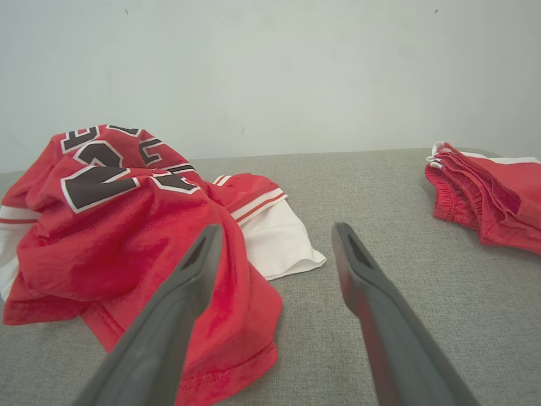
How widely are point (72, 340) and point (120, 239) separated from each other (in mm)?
95

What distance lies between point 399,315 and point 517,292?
219 millimetres

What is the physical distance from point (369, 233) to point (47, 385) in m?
0.292

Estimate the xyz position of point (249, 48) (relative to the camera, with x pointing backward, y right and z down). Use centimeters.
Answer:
(-55.8, -3.9, -30.2)

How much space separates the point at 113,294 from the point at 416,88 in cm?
62.2

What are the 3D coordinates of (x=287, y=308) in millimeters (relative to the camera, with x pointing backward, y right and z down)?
(-212, 14, 84)

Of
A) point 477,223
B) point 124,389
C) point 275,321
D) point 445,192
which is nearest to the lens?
point 124,389

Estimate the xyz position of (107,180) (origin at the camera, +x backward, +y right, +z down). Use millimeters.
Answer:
(-206, -118, -16)

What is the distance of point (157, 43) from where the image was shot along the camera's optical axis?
0.574 meters

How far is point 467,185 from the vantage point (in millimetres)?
262

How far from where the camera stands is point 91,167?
0.684ft

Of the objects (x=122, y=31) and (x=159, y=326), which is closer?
(x=159, y=326)

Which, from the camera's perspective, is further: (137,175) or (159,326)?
(137,175)

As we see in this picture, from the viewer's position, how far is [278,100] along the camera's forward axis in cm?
60.0

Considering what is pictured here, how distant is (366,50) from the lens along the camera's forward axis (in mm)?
536

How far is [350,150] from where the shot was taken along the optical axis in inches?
24.95

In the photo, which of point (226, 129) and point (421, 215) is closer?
point (421, 215)

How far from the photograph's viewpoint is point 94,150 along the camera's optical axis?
219 mm

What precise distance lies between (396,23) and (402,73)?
3.40 inches

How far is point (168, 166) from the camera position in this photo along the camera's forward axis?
0.269 meters

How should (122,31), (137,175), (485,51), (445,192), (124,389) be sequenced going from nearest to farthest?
(124,389) → (137,175) → (445,192) → (485,51) → (122,31)

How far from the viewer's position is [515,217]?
21.1 cm

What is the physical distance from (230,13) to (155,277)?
0.526 metres
